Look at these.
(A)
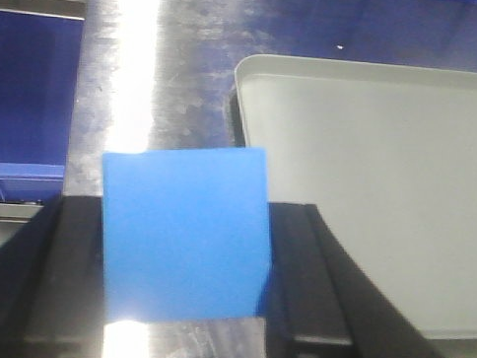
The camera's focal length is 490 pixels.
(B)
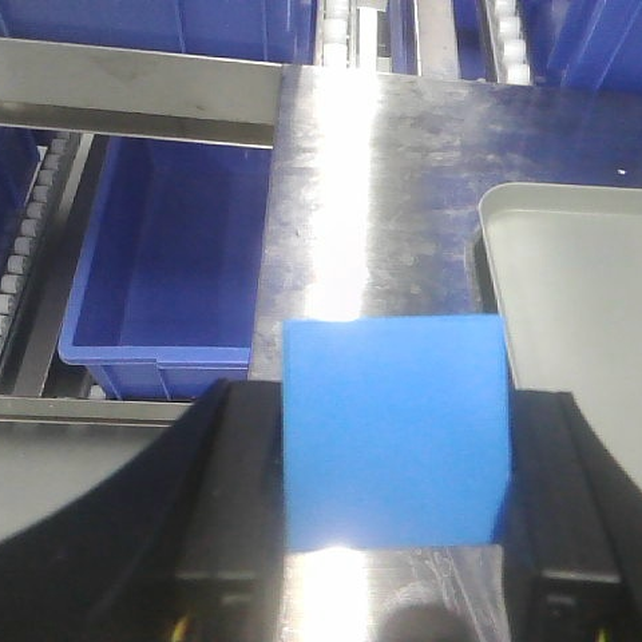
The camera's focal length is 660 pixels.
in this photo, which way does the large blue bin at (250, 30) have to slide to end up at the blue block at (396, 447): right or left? right
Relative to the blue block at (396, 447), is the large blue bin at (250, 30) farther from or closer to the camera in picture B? farther
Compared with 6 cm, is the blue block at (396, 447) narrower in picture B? yes
